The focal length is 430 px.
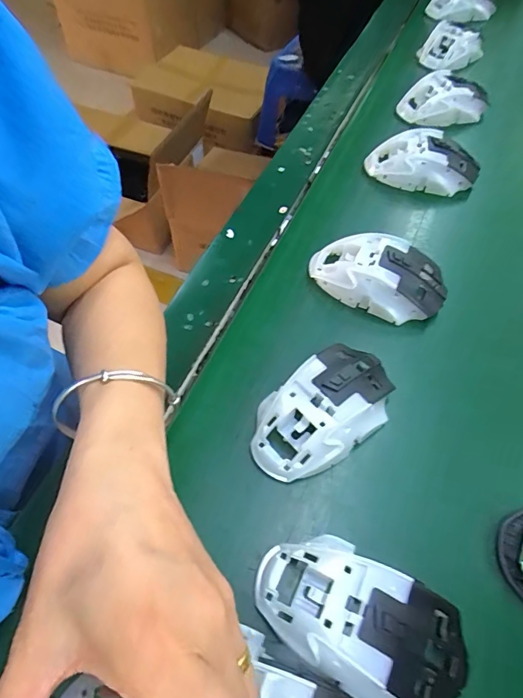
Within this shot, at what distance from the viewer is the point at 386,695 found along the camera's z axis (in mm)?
218

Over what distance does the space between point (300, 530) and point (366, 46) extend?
2.227 ft

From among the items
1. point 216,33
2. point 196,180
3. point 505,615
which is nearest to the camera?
point 505,615

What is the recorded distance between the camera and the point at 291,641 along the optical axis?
0.232 m

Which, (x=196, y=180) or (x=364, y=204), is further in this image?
(x=196, y=180)

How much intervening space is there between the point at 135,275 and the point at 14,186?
11.7 cm

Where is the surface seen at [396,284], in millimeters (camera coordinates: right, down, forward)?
(110, -52, 353)

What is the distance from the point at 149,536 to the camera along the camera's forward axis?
167 millimetres

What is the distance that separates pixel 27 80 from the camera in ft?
0.639

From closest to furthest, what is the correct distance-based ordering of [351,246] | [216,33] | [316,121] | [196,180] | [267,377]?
[267,377]
[351,246]
[316,121]
[196,180]
[216,33]

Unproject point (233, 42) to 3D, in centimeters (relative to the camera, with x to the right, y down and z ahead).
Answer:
(-12.6, -138.6, 195.7)

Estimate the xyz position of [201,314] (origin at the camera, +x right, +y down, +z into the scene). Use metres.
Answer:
(-0.050, -0.029, 0.363)

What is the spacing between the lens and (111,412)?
21.6cm

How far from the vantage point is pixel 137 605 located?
14.7 centimetres

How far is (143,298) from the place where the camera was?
0.308 metres

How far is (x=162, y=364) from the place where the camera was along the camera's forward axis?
0.288 meters

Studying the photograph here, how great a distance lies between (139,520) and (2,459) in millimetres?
111

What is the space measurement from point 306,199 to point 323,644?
1.303 ft

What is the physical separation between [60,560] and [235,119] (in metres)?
1.425

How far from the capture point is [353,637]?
0.724ft

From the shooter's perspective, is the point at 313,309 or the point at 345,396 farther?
the point at 313,309

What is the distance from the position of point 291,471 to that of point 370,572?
0.077 meters

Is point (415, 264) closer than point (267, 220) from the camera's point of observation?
Yes
